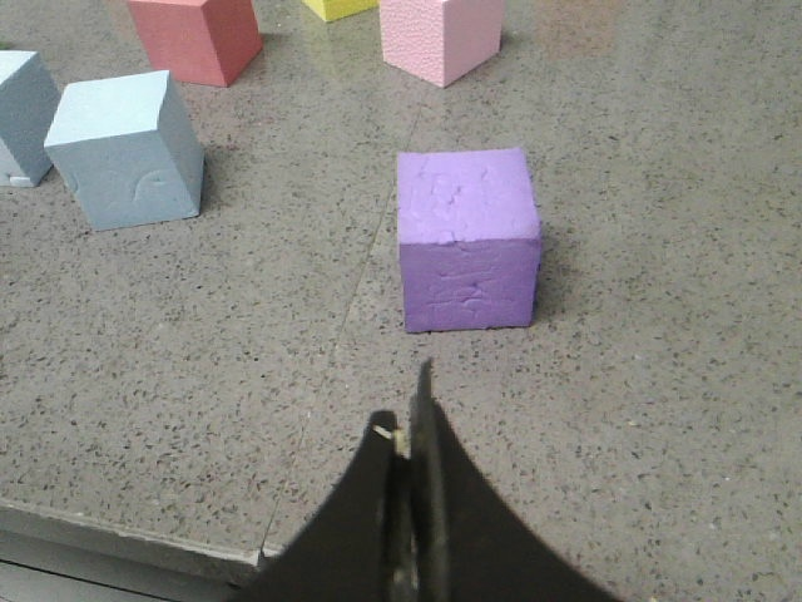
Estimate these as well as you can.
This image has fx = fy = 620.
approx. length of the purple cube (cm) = 8
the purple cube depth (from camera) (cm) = 25
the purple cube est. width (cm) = 6
